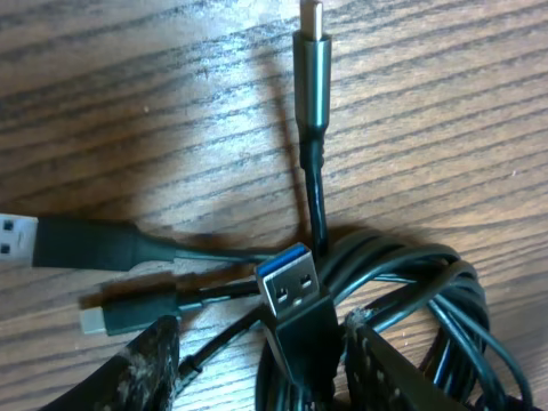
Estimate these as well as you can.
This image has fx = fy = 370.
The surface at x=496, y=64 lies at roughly 13.2 centimetres from the camera.
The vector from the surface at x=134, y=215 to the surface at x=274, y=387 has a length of 7.0 centimetres.
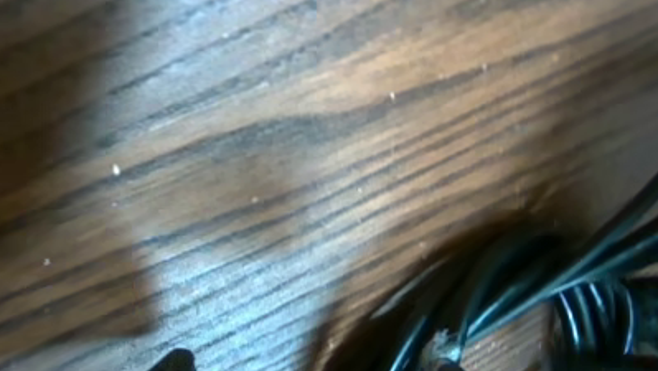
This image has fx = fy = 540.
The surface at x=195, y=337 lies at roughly 10.8 centimetres from the camera.
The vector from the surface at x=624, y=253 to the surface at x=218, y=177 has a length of 10.7 centimetres.
